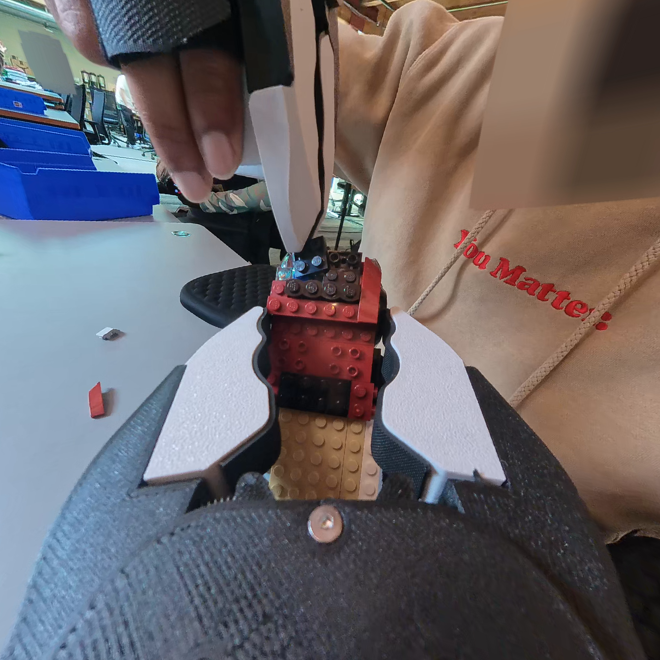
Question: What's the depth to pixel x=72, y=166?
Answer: 726mm

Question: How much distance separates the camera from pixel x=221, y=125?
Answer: 97mm

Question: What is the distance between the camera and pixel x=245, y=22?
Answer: 81mm

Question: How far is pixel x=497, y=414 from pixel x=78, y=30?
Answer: 171mm

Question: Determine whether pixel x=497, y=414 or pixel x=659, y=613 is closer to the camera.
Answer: pixel x=497, y=414

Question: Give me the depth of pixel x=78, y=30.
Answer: 89mm

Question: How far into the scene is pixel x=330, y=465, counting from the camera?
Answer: 123mm

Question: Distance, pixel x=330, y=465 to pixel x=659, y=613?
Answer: 215mm

